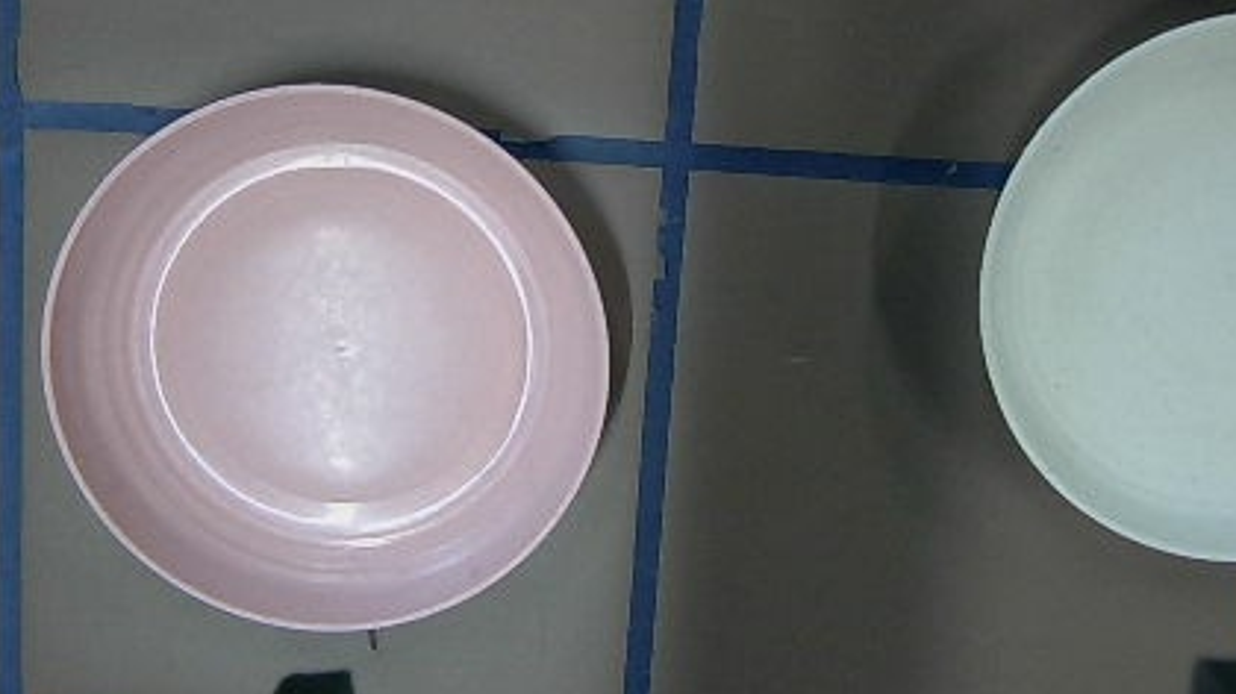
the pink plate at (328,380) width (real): 20cm.
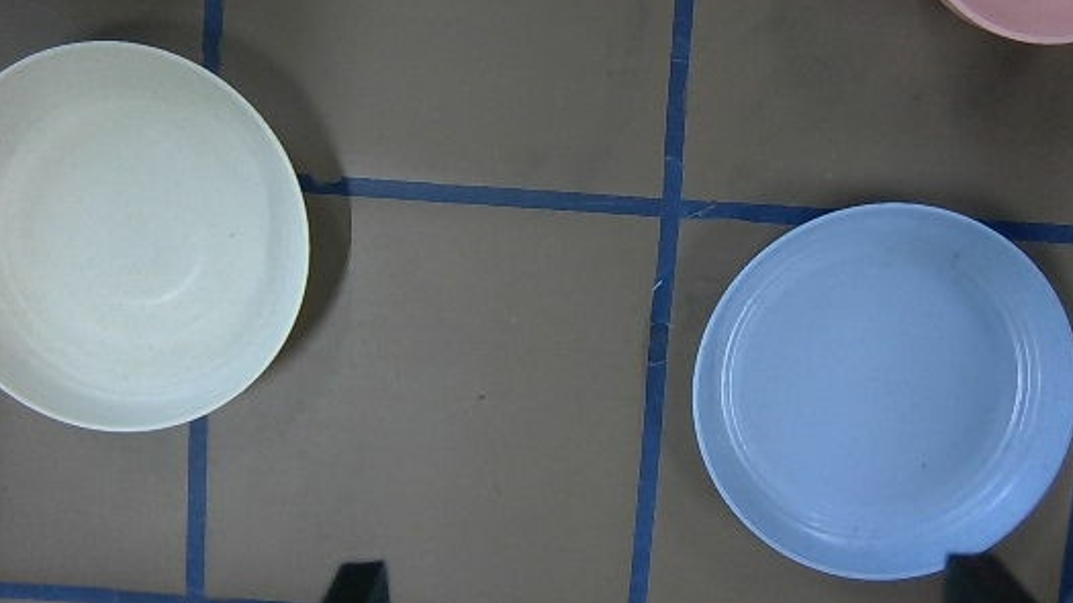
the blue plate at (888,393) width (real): 20cm.
